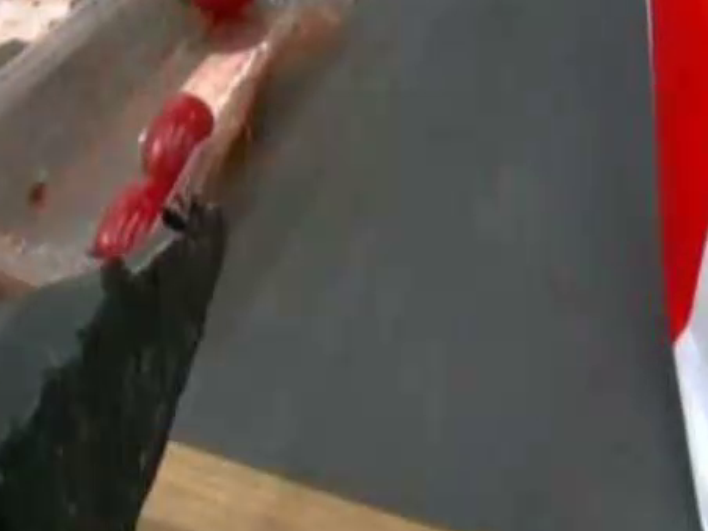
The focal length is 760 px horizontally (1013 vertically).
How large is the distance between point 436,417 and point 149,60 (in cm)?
21.2

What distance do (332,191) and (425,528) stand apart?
12.4 cm

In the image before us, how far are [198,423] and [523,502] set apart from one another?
0.327 ft

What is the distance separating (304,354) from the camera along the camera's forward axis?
0.26m

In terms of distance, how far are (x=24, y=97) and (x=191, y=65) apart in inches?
2.96

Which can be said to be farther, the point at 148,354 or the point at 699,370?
the point at 699,370

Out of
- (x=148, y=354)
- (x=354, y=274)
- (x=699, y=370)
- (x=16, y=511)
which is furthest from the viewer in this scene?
(x=354, y=274)

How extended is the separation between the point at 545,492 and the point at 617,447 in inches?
1.02

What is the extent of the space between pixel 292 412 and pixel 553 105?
0.17m

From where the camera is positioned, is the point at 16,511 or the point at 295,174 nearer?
the point at 16,511

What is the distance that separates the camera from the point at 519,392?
237 millimetres

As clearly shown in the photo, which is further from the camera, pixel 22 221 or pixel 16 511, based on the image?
pixel 22 221

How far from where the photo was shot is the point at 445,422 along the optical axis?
0.23 metres

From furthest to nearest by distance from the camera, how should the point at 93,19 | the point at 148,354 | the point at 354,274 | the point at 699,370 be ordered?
the point at 93,19 > the point at 354,274 > the point at 699,370 > the point at 148,354

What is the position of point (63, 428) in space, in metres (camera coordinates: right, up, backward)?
(-0.030, -0.013, -0.088)

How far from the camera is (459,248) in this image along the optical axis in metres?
0.28

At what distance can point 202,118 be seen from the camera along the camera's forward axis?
285 mm

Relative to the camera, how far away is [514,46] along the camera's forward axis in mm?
368

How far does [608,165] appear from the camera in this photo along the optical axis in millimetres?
303

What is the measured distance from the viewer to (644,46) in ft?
1.19

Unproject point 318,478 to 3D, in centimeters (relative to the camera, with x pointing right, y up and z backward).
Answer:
(-0.9, -4.6, -22.7)

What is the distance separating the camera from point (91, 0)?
354 mm

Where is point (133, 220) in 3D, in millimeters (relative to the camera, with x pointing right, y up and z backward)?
(-71, 12, -268)
